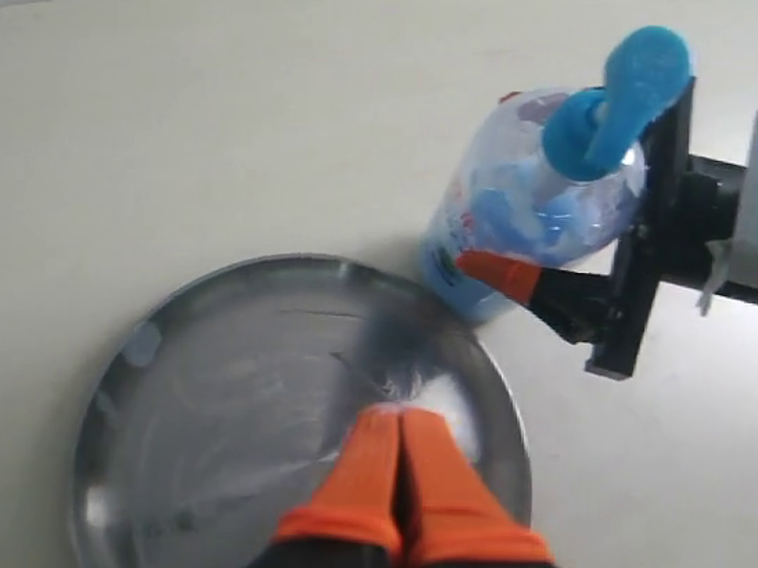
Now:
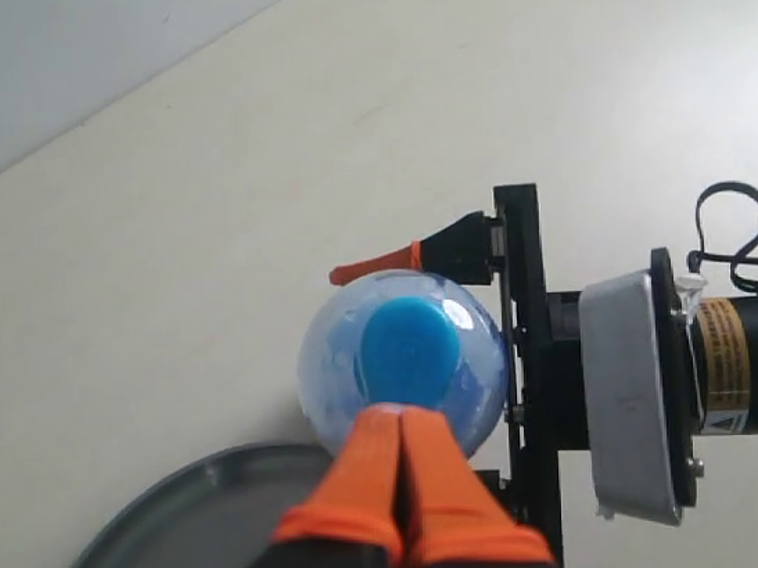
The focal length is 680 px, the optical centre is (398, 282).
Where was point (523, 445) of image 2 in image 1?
[628, 264]
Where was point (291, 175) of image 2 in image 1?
[416, 77]
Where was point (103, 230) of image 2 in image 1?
[248, 60]
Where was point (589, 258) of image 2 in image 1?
hidden
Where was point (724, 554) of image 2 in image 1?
[707, 497]
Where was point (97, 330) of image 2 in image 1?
[223, 134]
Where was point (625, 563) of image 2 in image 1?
[623, 474]
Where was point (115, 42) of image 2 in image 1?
out of view
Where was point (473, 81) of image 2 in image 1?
[586, 63]
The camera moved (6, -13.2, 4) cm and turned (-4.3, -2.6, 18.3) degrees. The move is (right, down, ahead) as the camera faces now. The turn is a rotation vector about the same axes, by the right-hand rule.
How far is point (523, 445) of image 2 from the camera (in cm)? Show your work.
Same point in image 1: (628, 264)
Lens distortion: small
With the camera's turn undone = (628, 264) rotated by (4.3, 2.6, -18.3) degrees = (639, 135)
Parallax in y = 135 - 445 = -310 px
Pixels from centre = 135 - 282 = -147 px
Depth = (focal length * move down - pixels from centre * move ahead) / parallax = (680 * (-13.2) - (-147) * 4) / (-310) = (-8976 - (-588)) / (-310) = -8388 / (-310) = 27.1 cm
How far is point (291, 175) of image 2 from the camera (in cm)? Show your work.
Same point in image 1: (416, 77)
Lens distortion: small
With the camera's turn undone = (416, 77) rotated by (4.3, 2.6, -18.3) degrees = (372, 21)
Parallax in y = 21 - 175 = -154 px
Pixels from centre = 21 - 282 = -261 px
Depth = (focal length * move down - pixels from centre * move ahead) / parallax = (680 * (-13.2) - (-261) * 4) / (-154) = (-8976 - (-1044)) / (-154) = -7932 / (-154) = 51.5 cm
